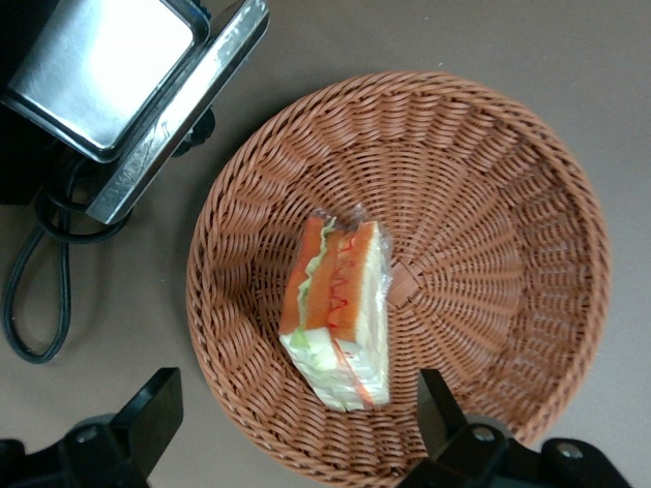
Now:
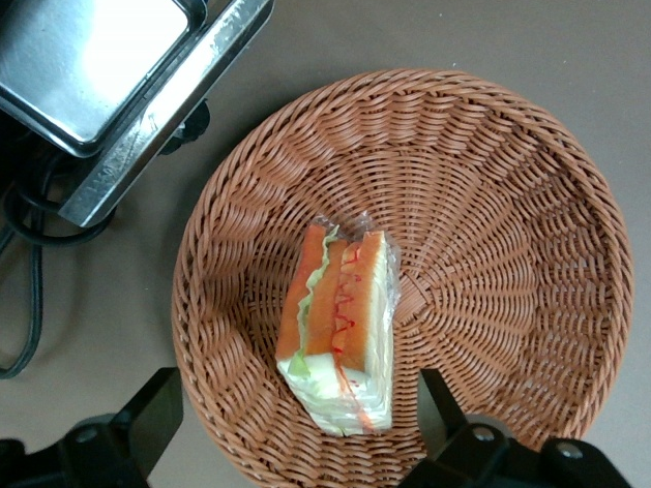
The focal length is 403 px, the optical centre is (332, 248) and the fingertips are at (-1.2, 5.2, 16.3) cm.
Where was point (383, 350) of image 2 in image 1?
[376, 328]
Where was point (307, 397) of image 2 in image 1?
[309, 370]
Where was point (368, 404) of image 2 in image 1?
[364, 376]
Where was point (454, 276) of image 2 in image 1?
[445, 261]
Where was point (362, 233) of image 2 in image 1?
[357, 223]
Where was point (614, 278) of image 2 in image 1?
[591, 259]
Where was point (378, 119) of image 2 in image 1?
[369, 118]
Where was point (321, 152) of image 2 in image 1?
[317, 150]
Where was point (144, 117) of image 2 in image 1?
[157, 125]
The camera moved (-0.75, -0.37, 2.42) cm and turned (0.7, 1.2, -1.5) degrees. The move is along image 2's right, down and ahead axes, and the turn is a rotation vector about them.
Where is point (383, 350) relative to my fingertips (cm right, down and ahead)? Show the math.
In image 1: (376, 328)
Lens distortion: small
Without the rotation = (376, 328) rotated by (-0.7, -1.2, 1.5) degrees = (365, 334)
Shift in x = 365 - 383 = -18 px
Pixels from centre = 365 - 332 = 33 px
Depth = (focal length * move right - pixels from centre * move ahead) / shift = (403 * (-0.75) - 33 * 2.42) / (-18) = (-302.25 - 79.86) / (-18) = -382.11 / (-18) = 21.2 cm
Right of the camera = (x - centre x) * depth / focal length = (383 - 332) * 21.2 / 403 = 2.7 cm
Down from the camera = (y - centre y) * depth / focal length = (350 - 248) * 21.2 / 403 = 5.4 cm
From the fingertips = (right, down, depth) - fingertips = (2.7, 5.4, 21.2) - (-1.2, 5.2, 16.3) = (3.9, 0.2, 4.9) cm
Would closing now pinch that exact spot? no
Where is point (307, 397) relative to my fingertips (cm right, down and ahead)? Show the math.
In image 1: (309, 370)
Lens distortion: small
Without the rotation = (309, 370) rotated by (-0.7, -1.2, 1.5) degrees = (297, 375)
Shift in y = 375 - 397 = -22 px
Pixels from centre = 375 - 248 = 127 px
Depth = (focal length * move down - pixels from centre * move ahead) / shift = (403 * (-0.37) - 127 * 2.42) / (-22) = (-149.11 - 307.34) / (-22) = -456.45 / (-22) = 20.7 cm
Right of the camera = (x - centre x) * depth / focal length = (307 - 332) * 20.7 / 403 = -1.3 cm
Down from the camera = (y - centre y) * depth / focal length = (397 - 248) * 20.7 / 403 = 7.7 cm
From the fingertips = (right, down, depth) - fingertips = (-1.3, 7.7, 20.7) - (-1.2, 5.2, 16.3) = (-0.1, 2.5, 4.4) cm
Would closing now pinch that exact spot? no
